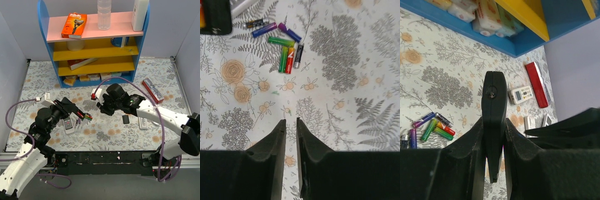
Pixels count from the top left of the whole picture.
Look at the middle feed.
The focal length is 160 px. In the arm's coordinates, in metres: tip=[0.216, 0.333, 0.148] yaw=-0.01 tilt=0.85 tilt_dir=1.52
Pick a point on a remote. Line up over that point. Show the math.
Remote: pixel (219, 16)
Spot straight below the gripper: (288, 111)
Offset right in the image ≈ -0.053 m
Offset up in the image ≈ 0.082 m
Image right, in the arm's axes = (cos(yaw), sin(yaw)) = (cos(-0.01), sin(-0.01)) = (1.000, -0.010)
Image up, in the arm's axes = (-sin(yaw), cos(yaw)) = (0.010, 1.000)
Move = offset right × image right + offset up × image up = -0.053 × (1.000, -0.010) + 0.082 × (0.010, 1.000) = (-0.052, 0.083) m
New position = tip + move = (0.216, 0.333) + (-0.052, 0.083) = (0.164, 0.416) m
Length of the move = √((-0.052)² + 0.083²) = 0.098 m
Already lined up (within 0.02 m)? 0.098 ≥ 0.02, so no
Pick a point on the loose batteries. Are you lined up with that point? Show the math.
Loose batteries: pixel (284, 52)
Spot straight below the gripper: (288, 111)
Offset right in the image ≈ -0.007 m
Offset up in the image ≈ 0.098 m
Image right, in the arm's axes = (cos(yaw), sin(yaw)) = (cos(-0.01), sin(-0.01)) = (1.000, -0.010)
Image up, in the arm's axes = (-sin(yaw), cos(yaw)) = (0.010, 1.000)
Move = offset right × image right + offset up × image up = -0.007 × (1.000, -0.010) + 0.098 × (0.010, 1.000) = (-0.006, 0.098) m
New position = tip + move = (0.216, 0.333) + (-0.006, 0.098) = (0.210, 0.431) m
Length of the move = √((-0.006)² + 0.098²) = 0.098 m
Lined up (within 0.02 m)? 0.098 ≥ 0.02, so no
